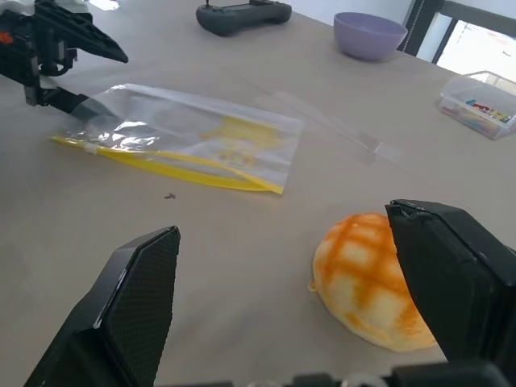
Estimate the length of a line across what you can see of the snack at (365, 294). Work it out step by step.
True size ≈ 8.4 cm
Opposite edges: (337, 222), (386, 348)
Apparent size = sqrt((386 - 337)^2 + (348 - 222)^2) = 135 px
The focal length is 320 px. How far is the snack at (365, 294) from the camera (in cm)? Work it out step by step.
Distance = focal length * true size / apparent size = 320 * 8.4 / 135 = 19.9 cm
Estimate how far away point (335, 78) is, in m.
0.479
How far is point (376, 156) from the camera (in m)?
0.344
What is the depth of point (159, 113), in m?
0.345
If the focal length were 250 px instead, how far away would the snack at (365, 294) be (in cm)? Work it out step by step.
Distance = focal length * true size / apparent size = 250 * 8.4 / 135 = 15.6 cm
